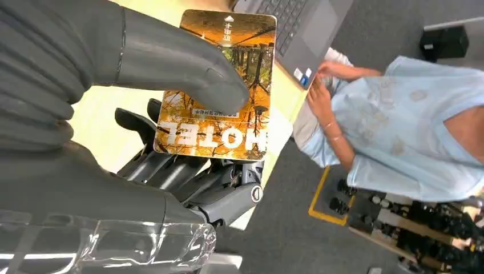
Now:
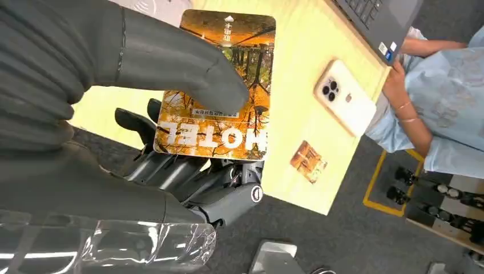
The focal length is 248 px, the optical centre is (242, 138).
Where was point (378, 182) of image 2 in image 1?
[322, 194]
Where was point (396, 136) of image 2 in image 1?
[326, 152]
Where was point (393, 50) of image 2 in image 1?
[308, 76]
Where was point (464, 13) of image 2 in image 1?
[395, 44]
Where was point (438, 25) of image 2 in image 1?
[374, 52]
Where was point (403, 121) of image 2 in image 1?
[330, 139]
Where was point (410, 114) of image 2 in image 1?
[336, 132]
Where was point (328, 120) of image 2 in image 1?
hidden
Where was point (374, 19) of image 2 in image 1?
[288, 47]
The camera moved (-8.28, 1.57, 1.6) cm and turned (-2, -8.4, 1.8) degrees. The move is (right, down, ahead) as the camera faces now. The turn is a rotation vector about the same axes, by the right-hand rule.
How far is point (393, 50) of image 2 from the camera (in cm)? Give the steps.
Match in image 1: (308, 76)
Lens distortion: small
Without the rotation = (308, 76) rotated by (2, 8.4, -1.8) degrees = (347, 60)
Shift in x = 347 - 393 = -46 px
Pixels from centre = 347 - 242 = 105 px
Depth = (focal length * move right - pixels from centre * move ahead) / shift = (248 * (-8.28) - 105 * 1.6) / (-46) = (-2053.44 - 168) / (-46) = -2221.44 / (-46) = 48.3 cm
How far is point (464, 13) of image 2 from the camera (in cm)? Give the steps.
Match in image 1: (395, 44)
Lens distortion: small
Without the rotation = (395, 44) rotated by (2, 8.4, -1.8) degrees = (450, 17)
Shift in x = 450 - 464 = -14 px
Pixels from centre = 450 - 242 = 208 px
Depth = (focal length * move right - pixels from centre * move ahead) / shift = (248 * (-8.28) - 208 * 1.6) / (-14) = (-2053.44 - 332.8) / (-14) = -2386.24 / (-14) = 170.4 cm
